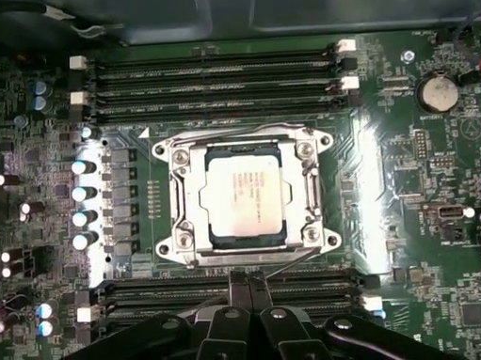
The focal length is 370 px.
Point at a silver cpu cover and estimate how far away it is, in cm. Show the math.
Pixel: (245, 193)
Opposite edges: (170, 201), (319, 189)
Size in the image = √((319 - 170)² + (201 - 189)²) = 149 px
True size ≈ 8.3 cm
Depth = focal length · true size / size in the image = 370 · 8.3 / 149 = 20.6 cm
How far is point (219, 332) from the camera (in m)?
0.097
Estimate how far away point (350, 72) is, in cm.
20.8
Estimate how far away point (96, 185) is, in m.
0.214
